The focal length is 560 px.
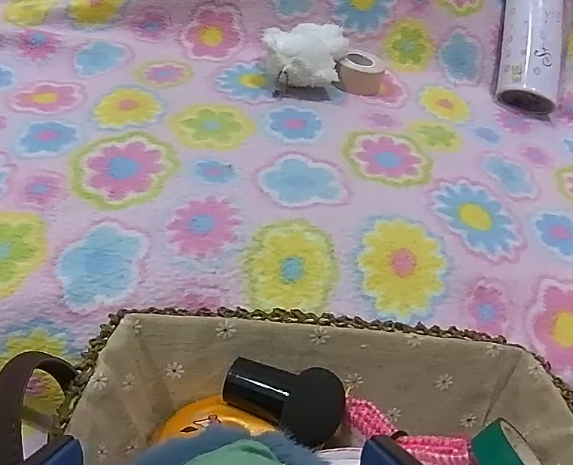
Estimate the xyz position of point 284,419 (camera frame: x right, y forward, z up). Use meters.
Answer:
(0.000, 0.241, -0.083)

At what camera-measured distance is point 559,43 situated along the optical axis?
19.89 inches

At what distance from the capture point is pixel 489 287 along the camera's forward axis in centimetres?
31.5

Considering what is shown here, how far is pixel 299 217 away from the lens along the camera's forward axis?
0.323 m

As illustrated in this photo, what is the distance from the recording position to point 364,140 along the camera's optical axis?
425 millimetres

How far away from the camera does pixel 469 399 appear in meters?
0.288

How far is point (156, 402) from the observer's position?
270 millimetres

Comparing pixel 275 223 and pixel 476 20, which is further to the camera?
pixel 476 20

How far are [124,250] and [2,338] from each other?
81 mm

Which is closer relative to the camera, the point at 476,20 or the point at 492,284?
the point at 492,284

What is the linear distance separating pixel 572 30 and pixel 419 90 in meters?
0.201

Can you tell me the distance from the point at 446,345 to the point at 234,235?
0.127 meters

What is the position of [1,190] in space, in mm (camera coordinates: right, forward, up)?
(-173, 313, 30)

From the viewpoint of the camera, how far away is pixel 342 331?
0.908 feet

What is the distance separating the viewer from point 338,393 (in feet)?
0.830

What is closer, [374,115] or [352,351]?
[352,351]

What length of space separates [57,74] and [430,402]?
38.9 centimetres

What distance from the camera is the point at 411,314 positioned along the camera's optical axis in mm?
297

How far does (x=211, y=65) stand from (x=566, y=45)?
14.69 inches

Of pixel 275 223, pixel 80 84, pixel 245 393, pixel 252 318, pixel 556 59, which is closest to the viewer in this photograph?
pixel 245 393

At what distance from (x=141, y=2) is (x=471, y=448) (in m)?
0.470

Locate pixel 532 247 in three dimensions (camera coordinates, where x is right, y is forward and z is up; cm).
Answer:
(16.6, 35.1, -0.6)

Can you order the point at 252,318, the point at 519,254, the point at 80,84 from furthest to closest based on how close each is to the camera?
the point at 80,84 > the point at 519,254 > the point at 252,318
